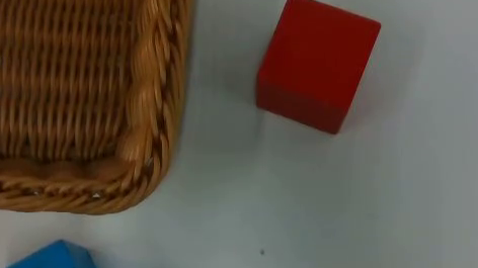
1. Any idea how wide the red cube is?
49 millimeters
